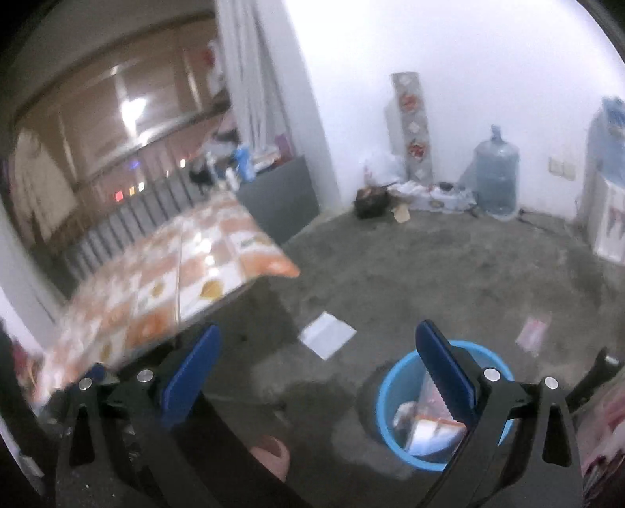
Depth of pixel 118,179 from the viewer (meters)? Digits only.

1.763

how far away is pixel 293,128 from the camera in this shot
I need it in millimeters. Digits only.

1413

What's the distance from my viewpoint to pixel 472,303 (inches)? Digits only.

26.4

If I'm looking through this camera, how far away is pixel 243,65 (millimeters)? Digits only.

1140

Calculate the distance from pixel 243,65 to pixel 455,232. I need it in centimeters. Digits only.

155.6

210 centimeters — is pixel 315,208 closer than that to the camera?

Yes

